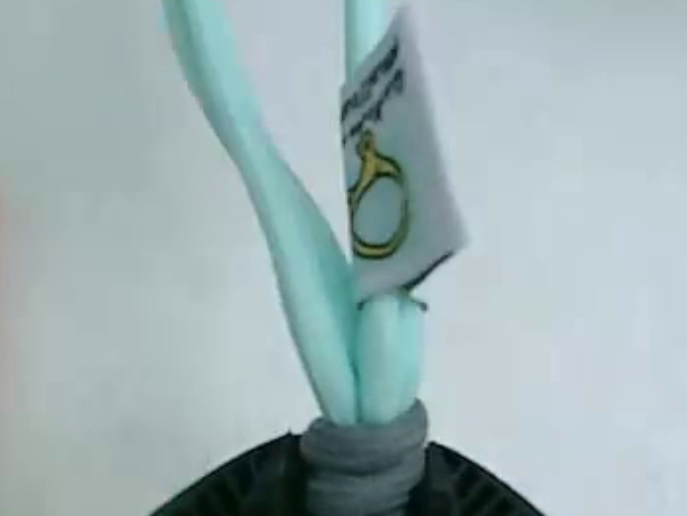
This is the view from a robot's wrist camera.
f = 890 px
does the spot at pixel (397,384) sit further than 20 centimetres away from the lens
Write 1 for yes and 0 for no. 0
